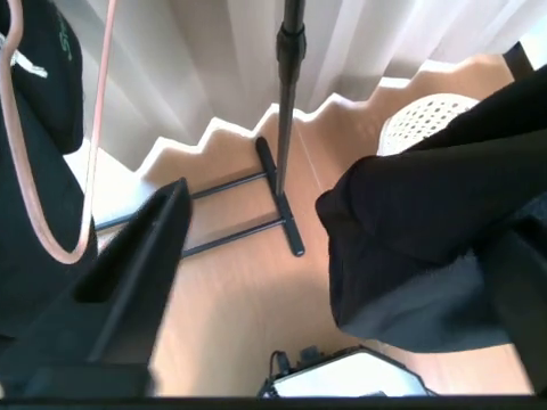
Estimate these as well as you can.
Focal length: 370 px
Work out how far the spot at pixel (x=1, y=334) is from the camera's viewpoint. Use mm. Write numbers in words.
Three hundred eighty-seven millimetres
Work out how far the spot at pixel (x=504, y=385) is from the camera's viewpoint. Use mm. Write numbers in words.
One thousand ninety-five millimetres
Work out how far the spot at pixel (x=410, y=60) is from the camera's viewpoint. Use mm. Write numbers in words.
One thousand one hundred sixty millimetres
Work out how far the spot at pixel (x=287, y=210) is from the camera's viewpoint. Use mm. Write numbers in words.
One thousand one hundred seventy-seven millimetres
